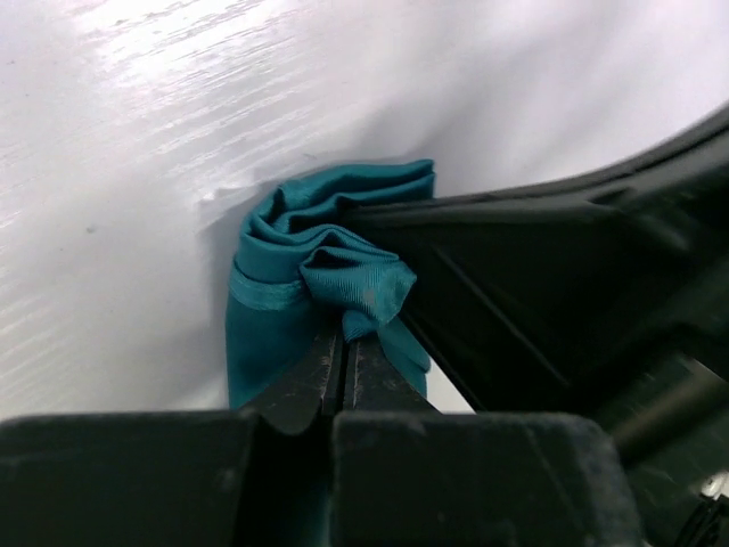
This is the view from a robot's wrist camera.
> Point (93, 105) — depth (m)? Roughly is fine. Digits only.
0.10
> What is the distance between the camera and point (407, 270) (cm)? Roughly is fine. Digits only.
13
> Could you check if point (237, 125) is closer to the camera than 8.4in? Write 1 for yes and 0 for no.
1
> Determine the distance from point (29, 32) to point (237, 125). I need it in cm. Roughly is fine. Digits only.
5
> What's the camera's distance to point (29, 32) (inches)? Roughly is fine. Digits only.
4
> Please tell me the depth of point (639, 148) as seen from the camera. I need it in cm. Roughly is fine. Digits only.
25
